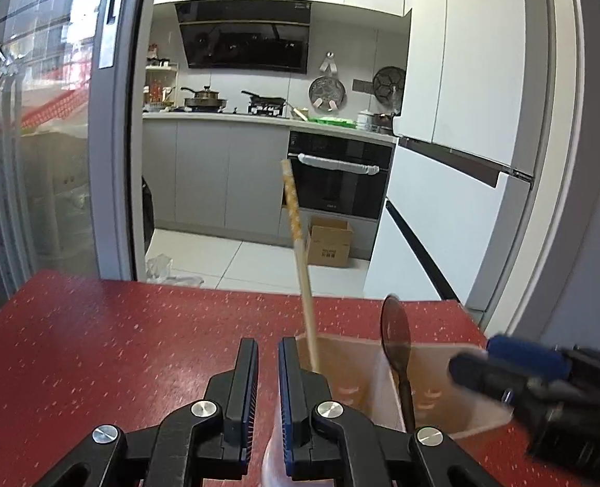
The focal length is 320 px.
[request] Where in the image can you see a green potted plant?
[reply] I don't see a green potted plant.
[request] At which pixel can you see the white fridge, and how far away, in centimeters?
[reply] (463,66), 63 centimetres
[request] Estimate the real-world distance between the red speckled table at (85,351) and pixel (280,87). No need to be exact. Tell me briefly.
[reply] ~216 centimetres
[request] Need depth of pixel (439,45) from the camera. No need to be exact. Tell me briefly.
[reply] That's 78 centimetres.
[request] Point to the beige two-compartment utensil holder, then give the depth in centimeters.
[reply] (375,377), 20 centimetres
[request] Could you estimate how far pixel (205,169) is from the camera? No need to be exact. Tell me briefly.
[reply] Maybe 184 centimetres.
